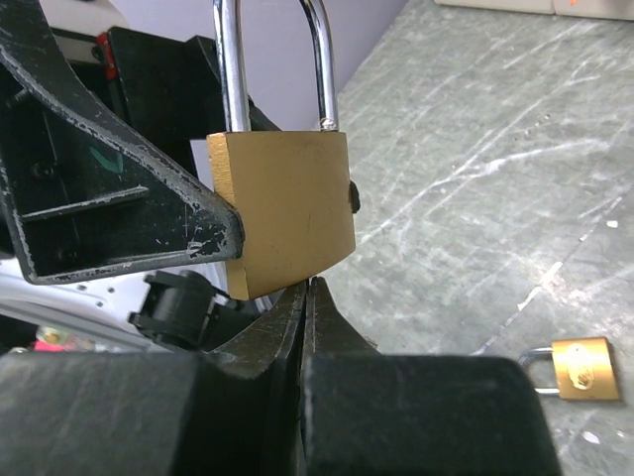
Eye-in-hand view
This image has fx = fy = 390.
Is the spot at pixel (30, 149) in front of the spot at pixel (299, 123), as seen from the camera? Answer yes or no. yes
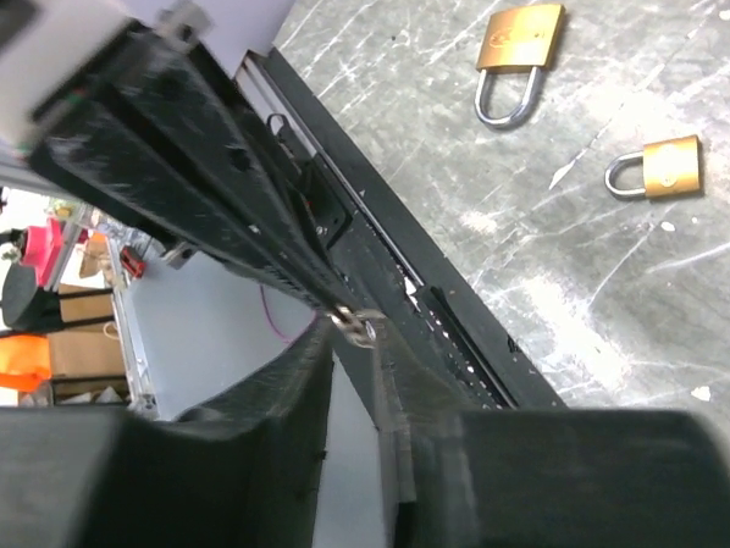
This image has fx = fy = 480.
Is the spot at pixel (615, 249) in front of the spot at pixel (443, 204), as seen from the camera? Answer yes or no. yes
